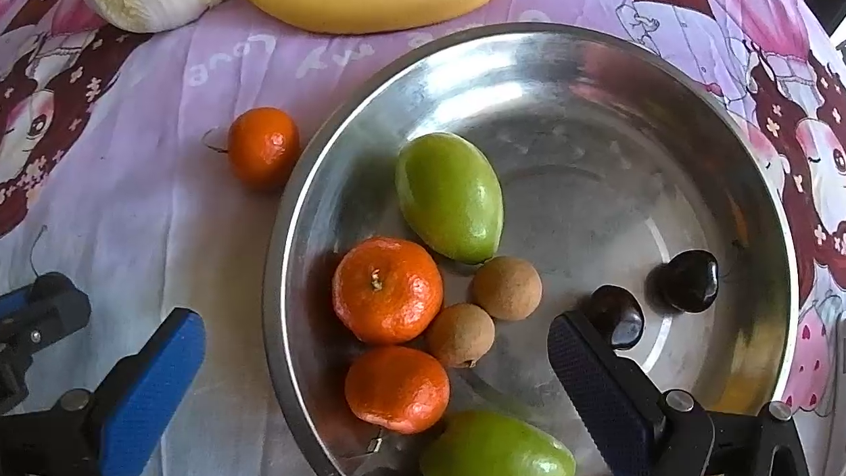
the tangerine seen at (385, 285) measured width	39 mm
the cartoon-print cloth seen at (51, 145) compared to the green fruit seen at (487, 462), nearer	the green fruit
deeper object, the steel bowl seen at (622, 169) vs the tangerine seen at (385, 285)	the steel bowl
